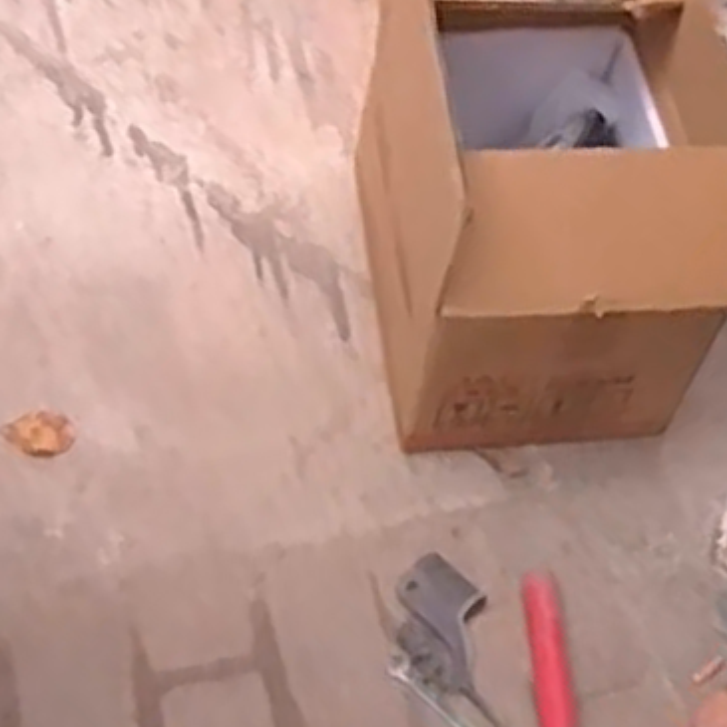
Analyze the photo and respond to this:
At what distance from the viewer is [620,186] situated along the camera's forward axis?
1.063 m

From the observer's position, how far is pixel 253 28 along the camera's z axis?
151.8cm

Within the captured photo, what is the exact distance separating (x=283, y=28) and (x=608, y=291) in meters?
0.629

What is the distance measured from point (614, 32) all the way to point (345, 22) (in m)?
0.367

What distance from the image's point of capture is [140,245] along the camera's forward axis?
1.344 m

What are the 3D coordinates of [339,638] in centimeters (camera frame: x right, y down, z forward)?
(-1.8, 22.1, 113.1)

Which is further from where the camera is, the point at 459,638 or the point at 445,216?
the point at 459,638

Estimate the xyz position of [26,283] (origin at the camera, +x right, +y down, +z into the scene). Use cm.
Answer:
(-31.9, -7.7, 131.7)

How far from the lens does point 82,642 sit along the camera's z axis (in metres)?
1.128

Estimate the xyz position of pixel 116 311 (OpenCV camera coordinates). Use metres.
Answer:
(-0.233, -0.050, 1.308)

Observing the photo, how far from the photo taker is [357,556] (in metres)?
1.179

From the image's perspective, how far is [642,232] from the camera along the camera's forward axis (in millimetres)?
1062

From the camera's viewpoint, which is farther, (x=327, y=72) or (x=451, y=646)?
(x=327, y=72)

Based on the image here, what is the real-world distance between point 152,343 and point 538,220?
0.421 meters

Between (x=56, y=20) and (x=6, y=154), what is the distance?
188 millimetres

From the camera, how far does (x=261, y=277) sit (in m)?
1.335

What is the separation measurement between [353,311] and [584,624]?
37.3 centimetres

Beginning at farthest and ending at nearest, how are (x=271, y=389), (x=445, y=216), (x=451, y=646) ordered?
(x=271, y=389) → (x=451, y=646) → (x=445, y=216)

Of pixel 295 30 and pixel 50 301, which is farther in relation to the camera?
pixel 295 30

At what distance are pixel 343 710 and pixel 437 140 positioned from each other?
447 mm

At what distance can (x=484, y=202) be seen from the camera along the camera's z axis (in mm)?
1047

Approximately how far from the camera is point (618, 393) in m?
1.191

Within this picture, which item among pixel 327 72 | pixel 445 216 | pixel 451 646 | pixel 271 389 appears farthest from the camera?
pixel 327 72
